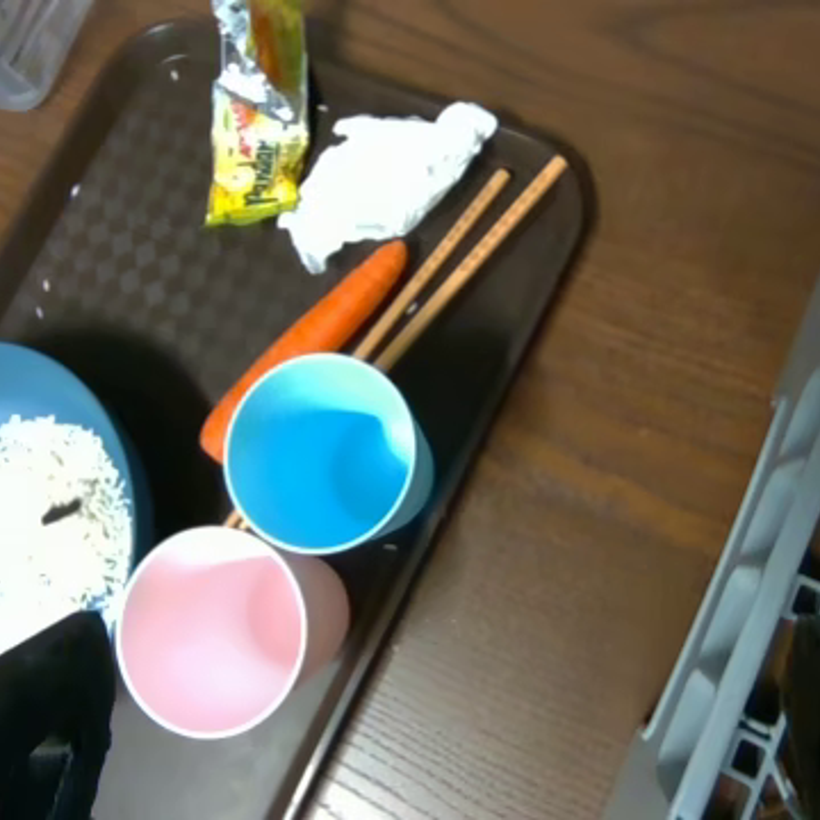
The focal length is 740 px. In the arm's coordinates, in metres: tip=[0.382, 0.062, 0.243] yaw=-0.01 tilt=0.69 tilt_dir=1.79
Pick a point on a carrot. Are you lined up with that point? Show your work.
Carrot: at (331, 322)
Where the gripper would land, going straight down: (564, 611)
Error right in the picture ≈ -0.105 m
Error up in the picture ≈ 0.135 m
Picture right, in the arm's axes = (cos(yaw), sin(yaw)) = (cos(-0.01), sin(-0.01)) = (1.000, -0.010)
Picture up, in the arm's axes = (-sin(yaw), cos(yaw)) = (0.010, 1.000)
Move = error right × picture right + error up × picture up = -0.105 × (1.000, -0.010) + 0.135 × (0.010, 1.000) = (-0.104, 0.136) m
Goal = tip + move = (0.382, 0.062) + (-0.104, 0.136) = (0.278, 0.198) m
Distance to move = √((-0.104)² + 0.136²) = 0.171 m
Lined up (within 0.02 m)? 0.171 ≥ 0.02, so no
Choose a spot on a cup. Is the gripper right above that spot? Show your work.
Cup: at (233, 607)
Where the gripper would land, going straight down: (564, 611)
Error right in the picture ≈ -0.127 m
Error up in the picture ≈ 0.003 m
Picture right, in the arm's axes = (cos(yaw), sin(yaw)) = (cos(-0.01), sin(-0.01)) = (1.000, -0.010)
Picture up, in the arm's axes = (-sin(yaw), cos(yaw)) = (0.010, 1.000)
Move = error right × picture right + error up × picture up = -0.127 × (1.000, -0.010) + 0.003 × (0.010, 1.000) = (-0.127, 0.004) m
Goal = tip + move = (0.382, 0.062) + (-0.127, 0.004) = (0.255, 0.066) m
Distance to move = √((-0.127)² + 0.004²) = 0.127 m
Lined up (within 0.02 m)? 0.127 ≥ 0.02, so no
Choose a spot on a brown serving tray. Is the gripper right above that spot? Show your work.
Brown serving tray: at (153, 297)
Where the gripper would land, going straight down: (564, 611)
Error right in the picture ≈ -0.218 m
Error up in the picture ≈ 0.164 m
Picture right, in the arm's axes = (cos(yaw), sin(yaw)) = (cos(-0.01), sin(-0.01)) = (1.000, -0.010)
Picture up, in the arm's axes = (-sin(yaw), cos(yaw)) = (0.010, 1.000)
Move = error right × picture right + error up × picture up = -0.218 × (1.000, -0.010) + 0.164 × (0.010, 1.000) = (-0.216, 0.166) m
Goal = tip + move = (0.382, 0.062) + (-0.216, 0.166) = (0.166, 0.228) m
Distance to move = √((-0.216)² + 0.166²) = 0.272 m
Lined up (within 0.02 m)? 0.272 ≥ 0.02, so no
